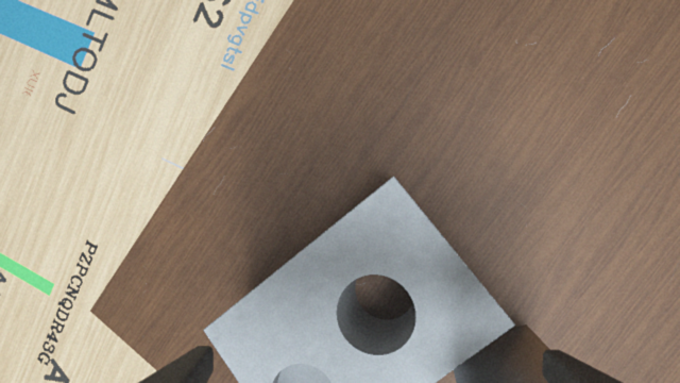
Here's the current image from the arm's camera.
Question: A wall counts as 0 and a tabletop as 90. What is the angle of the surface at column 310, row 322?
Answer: 90°

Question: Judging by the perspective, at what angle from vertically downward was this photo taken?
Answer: 11°

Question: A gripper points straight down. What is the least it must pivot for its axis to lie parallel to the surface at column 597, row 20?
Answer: 90°

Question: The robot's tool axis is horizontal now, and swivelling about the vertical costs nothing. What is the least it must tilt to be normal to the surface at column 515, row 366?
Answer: 0°

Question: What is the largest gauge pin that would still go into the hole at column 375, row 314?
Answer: 1.6 inches

